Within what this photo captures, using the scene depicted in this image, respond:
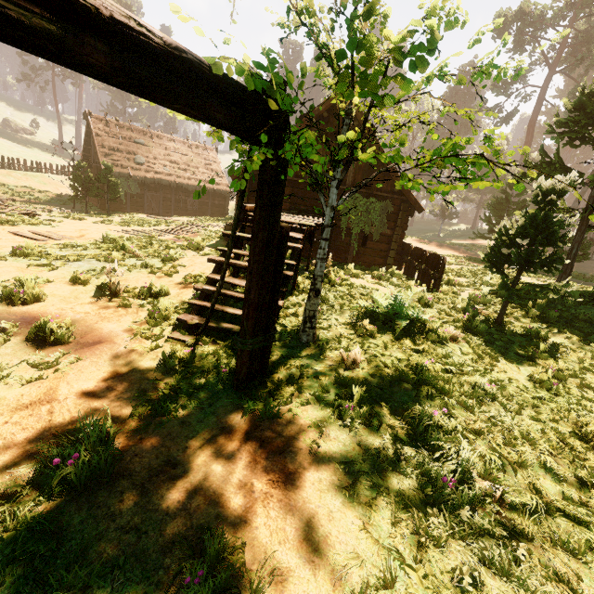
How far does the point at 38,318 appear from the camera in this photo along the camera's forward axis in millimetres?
5293

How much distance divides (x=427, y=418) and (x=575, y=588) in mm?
1532

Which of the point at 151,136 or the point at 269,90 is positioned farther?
the point at 151,136

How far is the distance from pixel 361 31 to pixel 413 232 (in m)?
44.6

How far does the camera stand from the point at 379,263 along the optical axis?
15.1 meters

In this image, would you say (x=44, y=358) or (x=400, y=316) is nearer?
(x=44, y=358)

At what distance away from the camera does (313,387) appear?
4.11m

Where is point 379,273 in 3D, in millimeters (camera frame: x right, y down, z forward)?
(3373, -972, 12195)

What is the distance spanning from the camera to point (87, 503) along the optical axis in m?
2.46

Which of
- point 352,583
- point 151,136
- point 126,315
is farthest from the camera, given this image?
point 151,136

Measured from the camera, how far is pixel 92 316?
570 centimetres

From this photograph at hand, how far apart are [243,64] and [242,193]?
1.19 metres

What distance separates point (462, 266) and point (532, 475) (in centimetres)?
1484

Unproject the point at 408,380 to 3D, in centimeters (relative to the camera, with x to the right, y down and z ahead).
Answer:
(165, 124, 438)

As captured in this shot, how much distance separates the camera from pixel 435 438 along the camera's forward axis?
3.19 meters

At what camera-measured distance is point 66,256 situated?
8266 mm

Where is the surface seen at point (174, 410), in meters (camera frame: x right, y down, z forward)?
(-1.45, 1.35, 3.54)

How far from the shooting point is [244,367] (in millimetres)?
3875

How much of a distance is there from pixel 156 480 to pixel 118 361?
2405mm

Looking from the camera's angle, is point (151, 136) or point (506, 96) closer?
point (151, 136)

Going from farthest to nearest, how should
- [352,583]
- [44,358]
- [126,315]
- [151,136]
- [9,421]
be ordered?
[151,136] > [126,315] > [44,358] > [9,421] > [352,583]

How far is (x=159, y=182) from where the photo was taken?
28.0m

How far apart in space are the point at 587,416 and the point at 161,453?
227 inches
